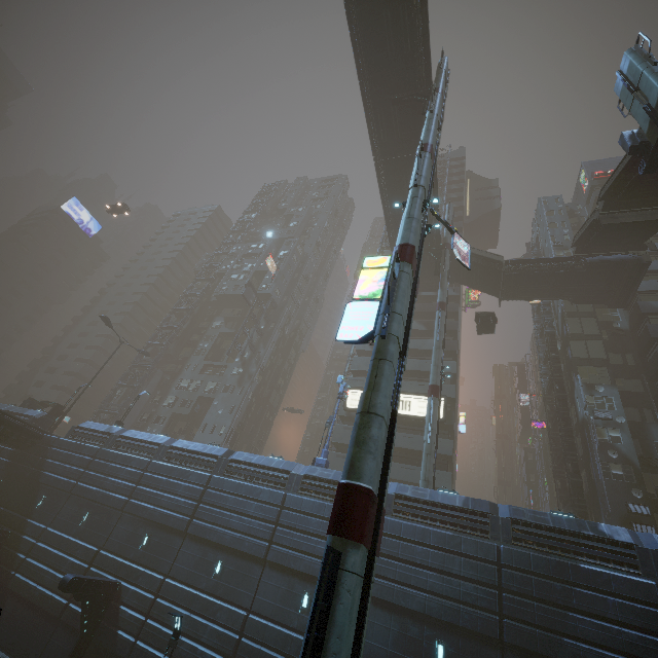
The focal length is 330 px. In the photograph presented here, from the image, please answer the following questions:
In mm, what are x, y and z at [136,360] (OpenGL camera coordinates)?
(-31476, -5120, -53719)

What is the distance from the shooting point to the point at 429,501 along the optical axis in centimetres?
1867

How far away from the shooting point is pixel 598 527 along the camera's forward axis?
52.9 ft

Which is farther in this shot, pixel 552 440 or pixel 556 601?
pixel 552 440

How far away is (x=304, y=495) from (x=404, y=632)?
853 cm

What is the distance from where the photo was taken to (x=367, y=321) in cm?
1179

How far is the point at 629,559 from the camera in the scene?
1481 centimetres

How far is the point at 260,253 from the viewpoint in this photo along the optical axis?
63812 mm

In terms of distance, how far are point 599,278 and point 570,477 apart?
757 inches

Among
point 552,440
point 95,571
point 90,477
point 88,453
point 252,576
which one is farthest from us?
point 552,440

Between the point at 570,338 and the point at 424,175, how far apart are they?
2801 centimetres

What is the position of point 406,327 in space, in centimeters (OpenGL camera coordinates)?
(268, 5, -1138)

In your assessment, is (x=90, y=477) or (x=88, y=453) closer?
(x=90, y=477)

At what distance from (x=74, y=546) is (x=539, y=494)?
4912cm

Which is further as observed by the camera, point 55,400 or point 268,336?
point 55,400

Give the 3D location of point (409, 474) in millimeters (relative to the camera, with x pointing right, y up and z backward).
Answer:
(7432, -13397, -30297)

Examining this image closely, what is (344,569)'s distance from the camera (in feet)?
21.6

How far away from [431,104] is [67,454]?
39093 mm

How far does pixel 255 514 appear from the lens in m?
20.5

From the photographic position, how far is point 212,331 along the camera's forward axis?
56812 mm

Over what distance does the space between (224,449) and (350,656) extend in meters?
20.9

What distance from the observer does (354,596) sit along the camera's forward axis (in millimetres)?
6543

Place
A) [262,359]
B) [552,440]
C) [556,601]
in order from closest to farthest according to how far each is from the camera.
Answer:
[556,601] → [552,440] → [262,359]
